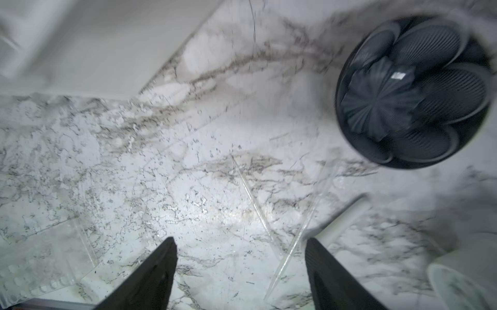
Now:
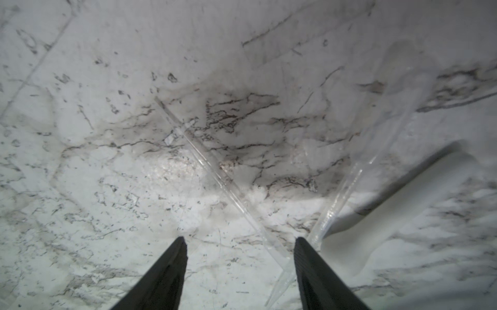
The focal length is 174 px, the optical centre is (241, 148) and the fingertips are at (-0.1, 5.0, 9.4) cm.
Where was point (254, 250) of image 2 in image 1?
[262, 246]
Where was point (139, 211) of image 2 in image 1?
[204, 208]
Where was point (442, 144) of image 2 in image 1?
[357, 193]
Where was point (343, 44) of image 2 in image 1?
[308, 145]
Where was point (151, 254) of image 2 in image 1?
[200, 240]
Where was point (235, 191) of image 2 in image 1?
[257, 204]
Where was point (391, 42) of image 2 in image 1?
[326, 147]
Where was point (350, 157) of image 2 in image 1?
[314, 193]
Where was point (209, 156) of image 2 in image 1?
[247, 182]
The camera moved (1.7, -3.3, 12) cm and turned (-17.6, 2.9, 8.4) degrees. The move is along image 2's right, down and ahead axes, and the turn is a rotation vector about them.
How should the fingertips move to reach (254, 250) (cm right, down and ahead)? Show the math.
In image 1: (262, 246)
Lens distortion: small
Corrected for the turn = (262, 246) rotated by (17.6, -2.9, -8.4) degrees = (260, 181)
Shift in y = 181 - 250 = -69 px
Pixels from centre = 181 - 148 = 33 px
Depth = (focal length * move down - pixels from centre * move ahead) / shift = (174 * (-3.3) - 33 * 12) / (-69) = (-574.2 - 396) / (-69) = -970.2 / (-69) = 14.1 cm
Right of the camera: about 1.0 cm
Down from the camera: about 7.7 cm
Offset = (right, down, depth) - fingertips = (1.0, 7.7, 14.1) - (-0.1, 5.0, 9.4) = (1.1, 2.7, 4.7) cm
Between the fingers? no
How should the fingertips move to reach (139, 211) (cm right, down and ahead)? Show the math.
In image 1: (204, 208)
Lens distortion: small
Corrected for the turn = (204, 208) rotated by (17.6, -2.9, -8.4) degrees = (202, 158)
Shift in x = 202 - 139 = 63 px
Pixels from centre = 202 - 241 = -39 px
Depth = (focal length * move right - pixels from centre * move ahead) / shift = (174 * 1.7 - (-39) * 12) / 63 = (295.8 - (-468)) / 63 = 763.8 / 63 = 12.1 cm
Right of the camera: about -7.1 cm
Down from the camera: about 4.1 cm
Offset = (right, down, depth) - fingertips = (-7.1, 4.1, 12.1) - (-0.1, 5.0, 9.4) = (-7.0, -0.9, 2.7) cm
Between the fingers? no
